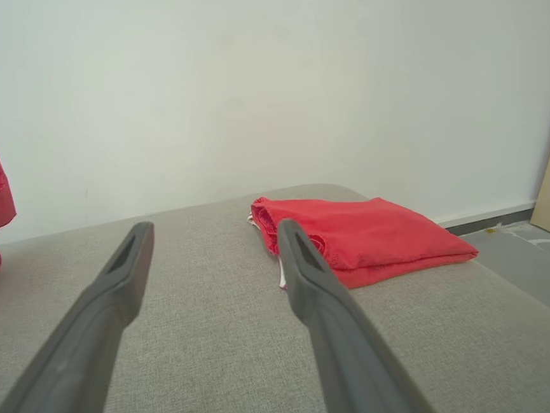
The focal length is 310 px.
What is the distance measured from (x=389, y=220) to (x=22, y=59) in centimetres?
65.2

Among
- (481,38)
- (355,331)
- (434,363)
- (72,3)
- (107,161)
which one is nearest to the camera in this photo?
(355,331)

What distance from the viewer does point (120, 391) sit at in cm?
22.4

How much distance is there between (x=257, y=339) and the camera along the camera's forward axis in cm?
27.5

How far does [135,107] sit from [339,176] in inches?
20.02

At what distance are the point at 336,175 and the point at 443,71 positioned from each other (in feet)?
1.104

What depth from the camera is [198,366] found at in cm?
24.8

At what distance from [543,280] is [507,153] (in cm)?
35.2

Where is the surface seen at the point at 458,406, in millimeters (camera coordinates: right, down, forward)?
(130, 142, 242)

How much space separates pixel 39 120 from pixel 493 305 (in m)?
0.738

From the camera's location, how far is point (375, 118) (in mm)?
766

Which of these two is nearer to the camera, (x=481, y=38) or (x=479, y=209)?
(x=481, y=38)

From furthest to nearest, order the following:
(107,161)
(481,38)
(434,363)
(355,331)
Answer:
(481,38), (107,161), (434,363), (355,331)

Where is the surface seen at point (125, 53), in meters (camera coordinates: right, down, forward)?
(-0.274, -0.283, 0.531)

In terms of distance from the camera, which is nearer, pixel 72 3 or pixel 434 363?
pixel 434 363

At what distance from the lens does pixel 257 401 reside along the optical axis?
23.1cm

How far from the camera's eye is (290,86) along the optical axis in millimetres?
662

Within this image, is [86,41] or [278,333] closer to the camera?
[278,333]

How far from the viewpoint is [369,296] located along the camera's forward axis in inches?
12.99

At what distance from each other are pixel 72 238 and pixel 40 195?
0.318 metres

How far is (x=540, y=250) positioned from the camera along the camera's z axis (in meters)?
0.945

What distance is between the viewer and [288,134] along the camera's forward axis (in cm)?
71.4

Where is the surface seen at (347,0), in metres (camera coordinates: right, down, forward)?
(0.140, -0.399, 0.612)
